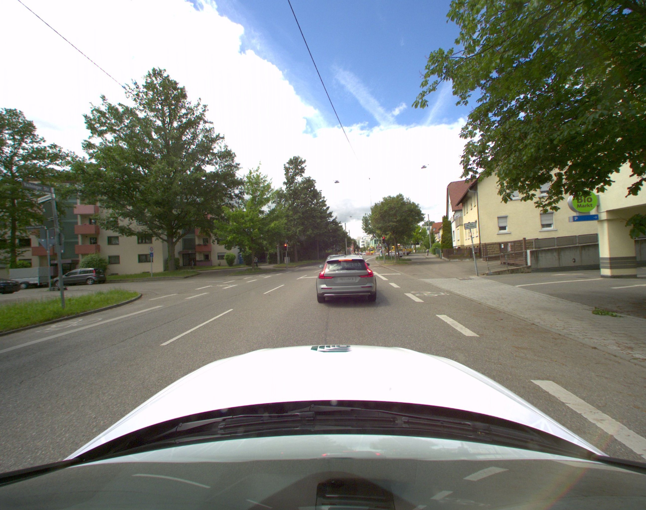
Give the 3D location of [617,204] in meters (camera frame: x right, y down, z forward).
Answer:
(12.07, -2.01, 10.05)

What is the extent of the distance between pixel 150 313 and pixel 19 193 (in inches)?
1104

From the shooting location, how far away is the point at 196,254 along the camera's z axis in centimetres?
4145

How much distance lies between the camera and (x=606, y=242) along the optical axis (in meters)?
10.7

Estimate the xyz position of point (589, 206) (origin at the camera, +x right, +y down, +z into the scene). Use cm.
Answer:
(1166, -207, 1077)

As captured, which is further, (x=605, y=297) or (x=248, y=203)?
(x=248, y=203)

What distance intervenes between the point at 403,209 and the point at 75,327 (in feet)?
76.6

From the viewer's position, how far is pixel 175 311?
7692 mm

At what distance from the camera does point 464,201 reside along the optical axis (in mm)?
32097

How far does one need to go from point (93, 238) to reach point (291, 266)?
29.2 meters

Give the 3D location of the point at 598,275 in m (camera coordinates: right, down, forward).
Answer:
(13.03, 1.02, 11.63)

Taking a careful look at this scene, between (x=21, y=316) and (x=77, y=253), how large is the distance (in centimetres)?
3590

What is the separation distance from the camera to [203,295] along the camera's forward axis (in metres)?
11.1

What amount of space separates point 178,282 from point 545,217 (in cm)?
3232

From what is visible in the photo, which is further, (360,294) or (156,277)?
(156,277)

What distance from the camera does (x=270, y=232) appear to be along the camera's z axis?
87.4 ft

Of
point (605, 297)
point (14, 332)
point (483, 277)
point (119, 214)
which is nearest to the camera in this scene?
point (14, 332)

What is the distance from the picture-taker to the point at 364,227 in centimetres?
4379

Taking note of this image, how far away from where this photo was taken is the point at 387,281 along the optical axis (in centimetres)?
1262

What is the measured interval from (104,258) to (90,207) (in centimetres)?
710

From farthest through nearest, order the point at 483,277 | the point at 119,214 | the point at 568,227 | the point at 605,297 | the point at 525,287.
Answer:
the point at 119,214 → the point at 568,227 → the point at 483,277 → the point at 525,287 → the point at 605,297

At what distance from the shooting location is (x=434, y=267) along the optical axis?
65.5ft

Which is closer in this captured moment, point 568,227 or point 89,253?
point 568,227
